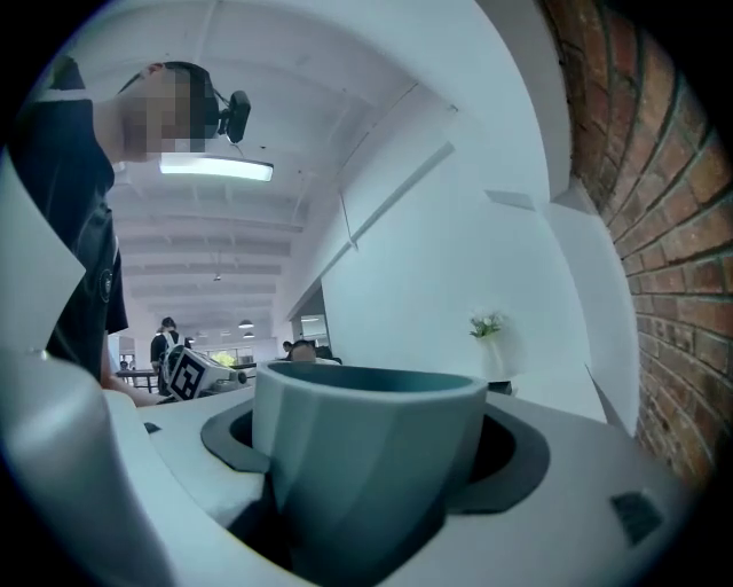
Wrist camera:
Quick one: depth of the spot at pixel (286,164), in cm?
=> 188.0 cm.
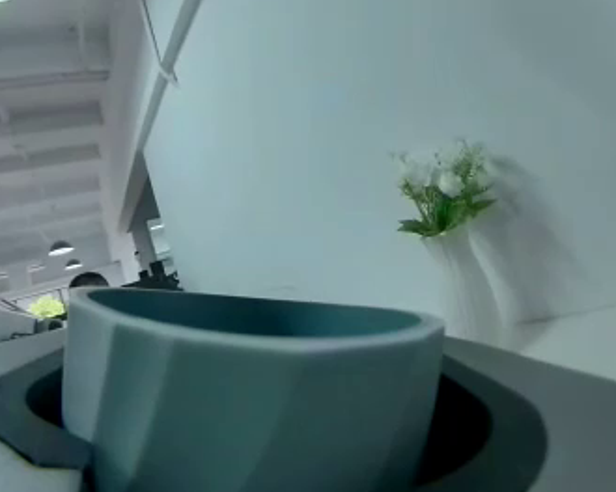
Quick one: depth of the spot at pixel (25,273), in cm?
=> 373.7 cm.
